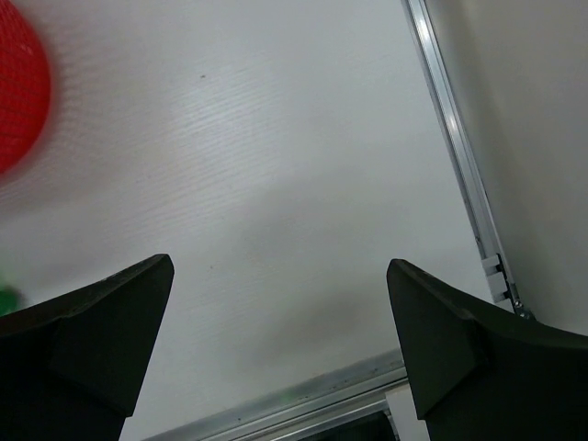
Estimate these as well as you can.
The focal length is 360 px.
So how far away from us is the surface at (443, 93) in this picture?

About 0.338 metres.

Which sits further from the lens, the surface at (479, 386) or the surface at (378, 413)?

The surface at (378, 413).

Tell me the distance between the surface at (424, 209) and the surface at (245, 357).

About 0.220 metres.

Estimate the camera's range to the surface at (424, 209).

About 0.339 metres.

